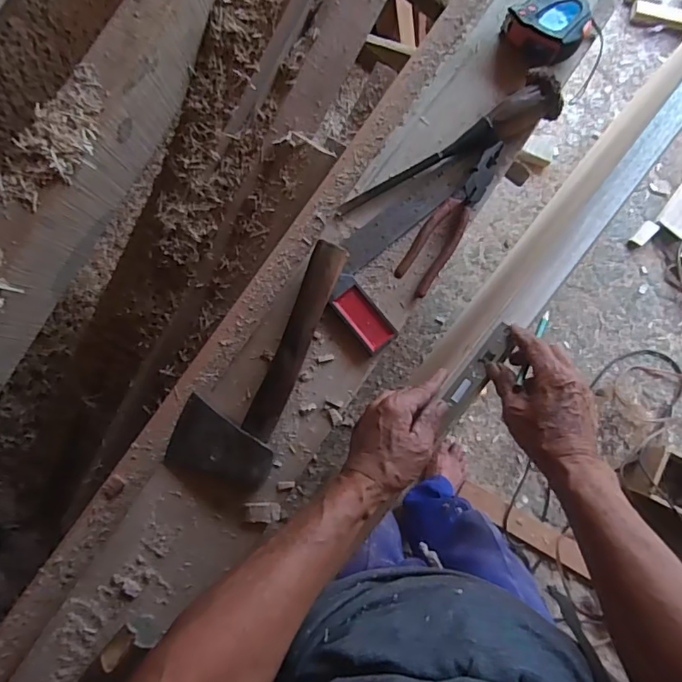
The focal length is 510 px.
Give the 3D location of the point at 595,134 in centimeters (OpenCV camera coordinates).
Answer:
(66.3, -53.8, 132.5)

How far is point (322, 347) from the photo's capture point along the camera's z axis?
1.907 feet

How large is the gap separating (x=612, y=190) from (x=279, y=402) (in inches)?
16.83

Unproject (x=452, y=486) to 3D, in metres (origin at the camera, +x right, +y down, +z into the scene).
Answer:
(0.264, 0.344, 1.199)

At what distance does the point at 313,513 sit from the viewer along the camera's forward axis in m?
0.429

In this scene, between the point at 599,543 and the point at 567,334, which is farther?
the point at 567,334

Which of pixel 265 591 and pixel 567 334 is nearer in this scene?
pixel 265 591

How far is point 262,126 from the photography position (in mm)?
751

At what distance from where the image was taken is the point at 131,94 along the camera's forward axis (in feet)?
1.987

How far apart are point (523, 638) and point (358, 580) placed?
166mm

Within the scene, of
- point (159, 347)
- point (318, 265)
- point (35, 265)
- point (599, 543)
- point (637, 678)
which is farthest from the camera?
point (159, 347)

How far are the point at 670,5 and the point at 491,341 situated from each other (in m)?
1.392

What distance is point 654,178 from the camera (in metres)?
1.323

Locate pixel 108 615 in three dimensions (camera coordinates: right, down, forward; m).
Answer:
(-0.255, 0.301, 0.558)

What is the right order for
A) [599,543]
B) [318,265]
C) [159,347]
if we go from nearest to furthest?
[599,543] → [318,265] → [159,347]

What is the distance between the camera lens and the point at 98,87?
1.918 feet

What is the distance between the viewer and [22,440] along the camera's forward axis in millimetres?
1121

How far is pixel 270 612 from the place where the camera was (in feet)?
1.192

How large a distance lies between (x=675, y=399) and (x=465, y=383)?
103.9cm

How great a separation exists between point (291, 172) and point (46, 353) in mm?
701

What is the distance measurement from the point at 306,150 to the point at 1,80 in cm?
51.3

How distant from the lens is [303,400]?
577mm

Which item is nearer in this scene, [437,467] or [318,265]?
[318,265]
